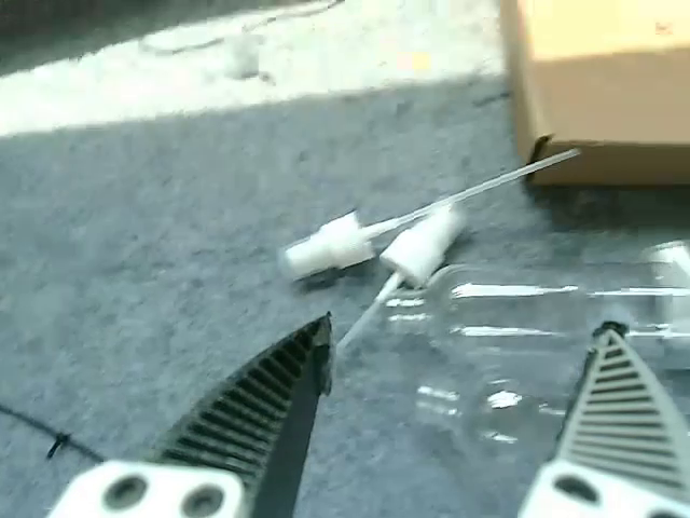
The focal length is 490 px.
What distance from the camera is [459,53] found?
0.262 metres

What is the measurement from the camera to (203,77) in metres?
0.283

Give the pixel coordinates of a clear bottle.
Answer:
[507,335]

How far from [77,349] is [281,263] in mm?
109

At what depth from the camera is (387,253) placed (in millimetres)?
212

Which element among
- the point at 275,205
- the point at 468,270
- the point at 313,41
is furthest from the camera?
the point at 313,41

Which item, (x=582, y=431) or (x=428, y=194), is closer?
(x=582, y=431)

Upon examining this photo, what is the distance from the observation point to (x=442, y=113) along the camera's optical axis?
0.251 m

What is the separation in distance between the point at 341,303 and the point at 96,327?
12.3 centimetres

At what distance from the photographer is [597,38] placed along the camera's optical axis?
0.252 metres

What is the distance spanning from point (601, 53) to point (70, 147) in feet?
0.960

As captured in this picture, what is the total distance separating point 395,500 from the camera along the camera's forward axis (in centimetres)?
19.8

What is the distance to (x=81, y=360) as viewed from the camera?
0.781ft

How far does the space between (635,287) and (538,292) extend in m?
0.040

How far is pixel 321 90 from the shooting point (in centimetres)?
26.7

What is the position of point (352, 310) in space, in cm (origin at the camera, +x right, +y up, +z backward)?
(0.4, -2.4, -22.5)

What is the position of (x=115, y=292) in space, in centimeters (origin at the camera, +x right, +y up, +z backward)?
(-11.5, -1.7, -24.7)

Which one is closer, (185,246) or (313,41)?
(185,246)
